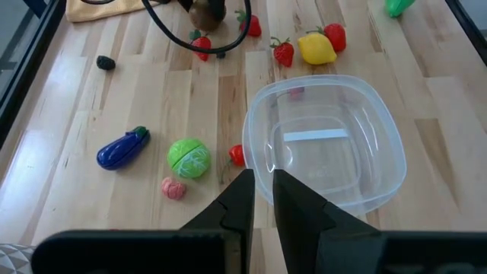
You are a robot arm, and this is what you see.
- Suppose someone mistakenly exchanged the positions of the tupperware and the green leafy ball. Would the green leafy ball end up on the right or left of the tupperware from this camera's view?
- Right.
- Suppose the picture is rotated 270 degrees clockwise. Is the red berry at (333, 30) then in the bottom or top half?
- Top.
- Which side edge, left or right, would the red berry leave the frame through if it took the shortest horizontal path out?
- Right.
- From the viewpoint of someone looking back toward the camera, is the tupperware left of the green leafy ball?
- Yes.
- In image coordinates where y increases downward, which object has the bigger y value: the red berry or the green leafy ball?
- The green leafy ball.
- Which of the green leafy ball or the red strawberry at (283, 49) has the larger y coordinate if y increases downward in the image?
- The green leafy ball.
